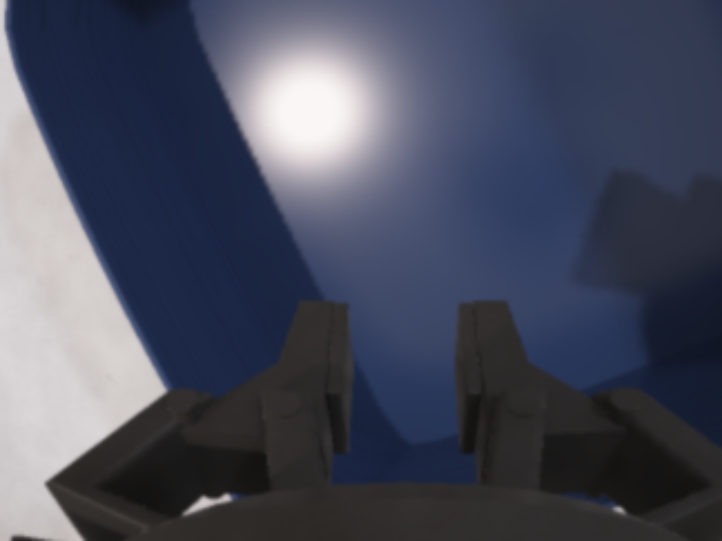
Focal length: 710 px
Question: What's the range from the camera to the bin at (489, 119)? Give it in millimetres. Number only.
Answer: 228

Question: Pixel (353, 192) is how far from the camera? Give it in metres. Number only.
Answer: 0.247

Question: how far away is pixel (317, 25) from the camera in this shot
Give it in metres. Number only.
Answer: 0.234

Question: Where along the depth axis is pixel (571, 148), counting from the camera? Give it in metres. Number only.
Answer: 0.224

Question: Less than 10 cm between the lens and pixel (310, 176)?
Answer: nope

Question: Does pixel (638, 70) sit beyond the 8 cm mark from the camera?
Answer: yep

